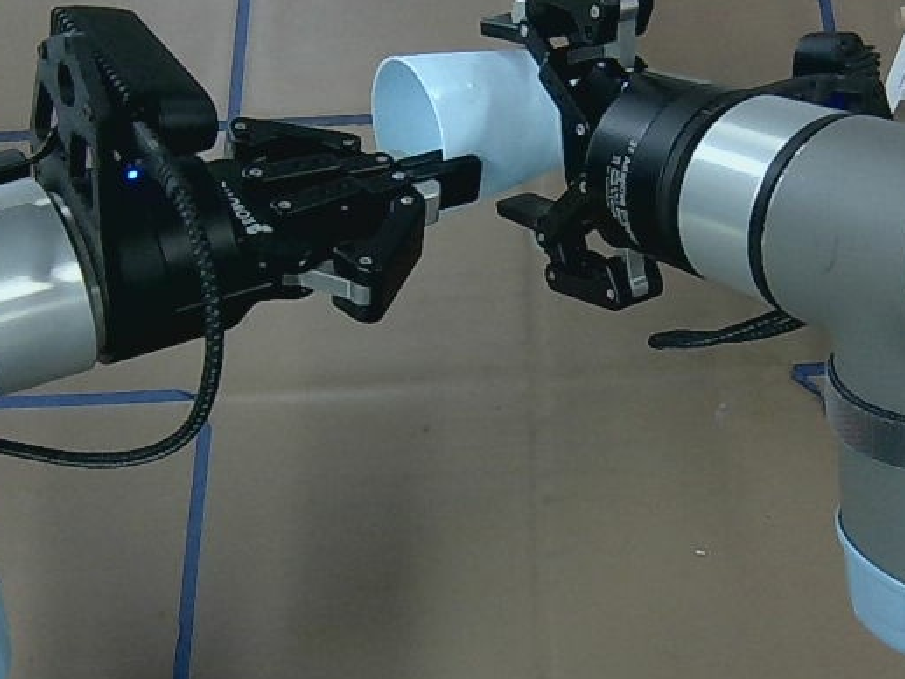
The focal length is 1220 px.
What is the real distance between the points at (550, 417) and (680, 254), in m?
0.412
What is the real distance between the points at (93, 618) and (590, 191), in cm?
51.3
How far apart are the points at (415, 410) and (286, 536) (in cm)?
12.7
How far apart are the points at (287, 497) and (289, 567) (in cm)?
5.1
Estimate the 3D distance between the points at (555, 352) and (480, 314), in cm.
6.5
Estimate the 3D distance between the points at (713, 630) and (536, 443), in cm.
17.7
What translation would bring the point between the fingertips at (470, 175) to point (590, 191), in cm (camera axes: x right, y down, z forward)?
5.2, 1.8, -6.0
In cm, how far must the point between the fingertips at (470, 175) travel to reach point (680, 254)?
13.4
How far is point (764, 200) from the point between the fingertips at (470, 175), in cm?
18.1
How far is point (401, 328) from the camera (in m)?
0.908
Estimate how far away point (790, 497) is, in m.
0.838
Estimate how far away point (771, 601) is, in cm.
80.9
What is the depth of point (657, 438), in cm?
86.2
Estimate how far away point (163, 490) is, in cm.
86.6
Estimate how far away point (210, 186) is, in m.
0.466
